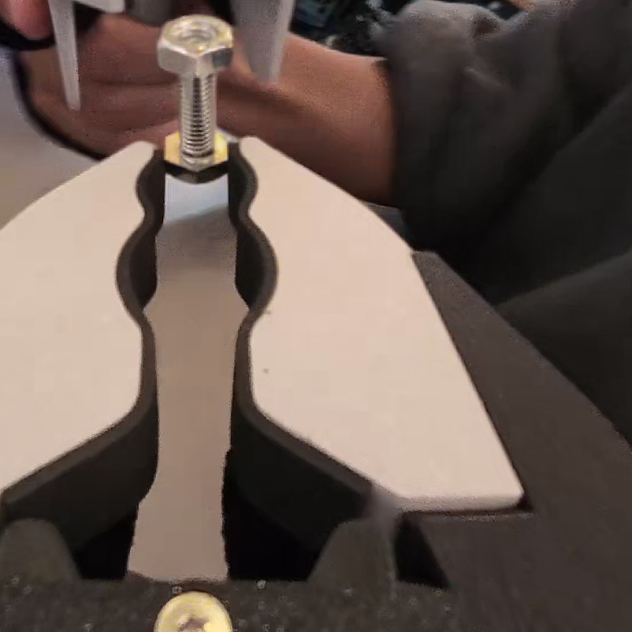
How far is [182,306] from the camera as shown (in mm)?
291

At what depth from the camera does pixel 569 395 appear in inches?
3.24

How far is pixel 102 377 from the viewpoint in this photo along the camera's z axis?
0.07 m

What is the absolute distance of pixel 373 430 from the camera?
2.94 inches

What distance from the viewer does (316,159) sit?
1.181ft

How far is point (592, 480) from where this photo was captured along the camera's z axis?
7.5 centimetres

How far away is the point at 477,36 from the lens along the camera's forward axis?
380mm
